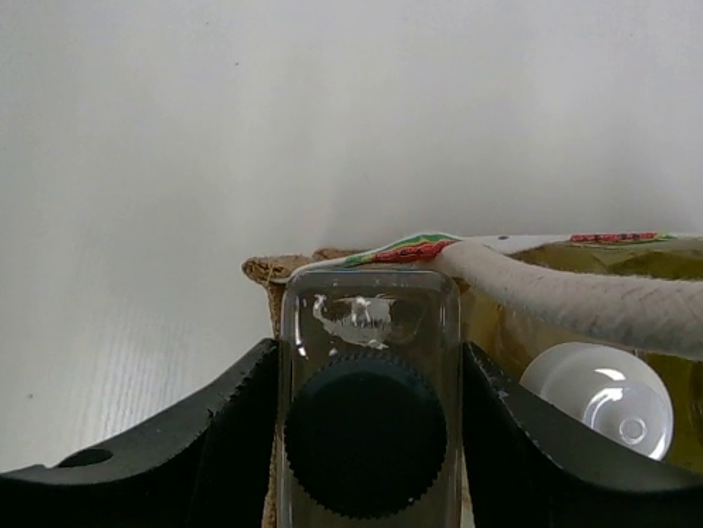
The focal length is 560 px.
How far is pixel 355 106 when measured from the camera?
1.022ft

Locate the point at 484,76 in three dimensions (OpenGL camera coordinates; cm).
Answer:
(7.5, 10.5, -30.9)

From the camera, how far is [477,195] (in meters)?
0.300

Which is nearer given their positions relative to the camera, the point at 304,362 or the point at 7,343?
the point at 304,362

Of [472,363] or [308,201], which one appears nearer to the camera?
[472,363]

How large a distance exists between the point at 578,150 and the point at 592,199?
29mm

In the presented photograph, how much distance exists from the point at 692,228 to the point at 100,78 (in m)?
0.342

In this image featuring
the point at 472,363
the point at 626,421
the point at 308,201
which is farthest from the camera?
the point at 308,201

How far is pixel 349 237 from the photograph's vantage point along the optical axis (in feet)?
0.989

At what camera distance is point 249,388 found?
11.1cm

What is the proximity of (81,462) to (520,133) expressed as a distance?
0.920ft

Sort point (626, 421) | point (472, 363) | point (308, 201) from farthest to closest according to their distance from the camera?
point (308, 201) > point (472, 363) > point (626, 421)

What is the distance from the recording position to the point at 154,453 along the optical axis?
7.8 cm

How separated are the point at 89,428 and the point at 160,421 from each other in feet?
0.785

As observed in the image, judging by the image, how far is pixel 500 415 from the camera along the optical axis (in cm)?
9.6

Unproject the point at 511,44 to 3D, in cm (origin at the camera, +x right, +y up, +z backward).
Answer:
(9.1, 12.5, -31.0)

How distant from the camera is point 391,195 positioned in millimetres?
303

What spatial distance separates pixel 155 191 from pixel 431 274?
0.733ft

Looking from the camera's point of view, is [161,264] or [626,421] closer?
[626,421]

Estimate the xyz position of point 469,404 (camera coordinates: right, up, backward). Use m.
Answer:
(0.026, -0.030, -0.118)

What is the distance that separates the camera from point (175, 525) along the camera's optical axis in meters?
0.066

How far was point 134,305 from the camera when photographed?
1.003 feet

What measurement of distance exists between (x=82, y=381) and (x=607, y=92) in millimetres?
329
